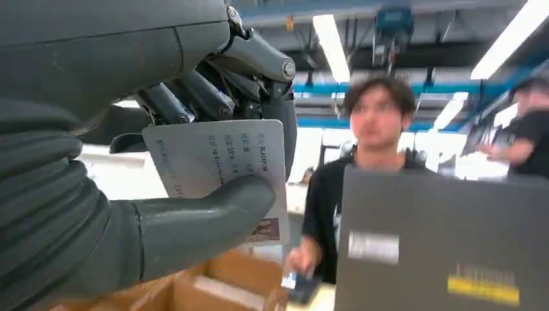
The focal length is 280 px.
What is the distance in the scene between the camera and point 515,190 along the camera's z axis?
0.304 metres

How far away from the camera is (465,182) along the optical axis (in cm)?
31.9

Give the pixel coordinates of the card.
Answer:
(221,170)

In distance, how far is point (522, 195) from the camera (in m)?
0.301

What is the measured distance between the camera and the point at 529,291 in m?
0.295

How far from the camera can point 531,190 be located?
0.981 ft

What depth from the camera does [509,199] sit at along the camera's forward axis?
305 millimetres

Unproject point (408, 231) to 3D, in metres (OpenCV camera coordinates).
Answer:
(0.162, 0.089, 0.336)

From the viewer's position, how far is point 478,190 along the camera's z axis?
31.4 centimetres

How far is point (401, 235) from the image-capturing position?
33.8 cm
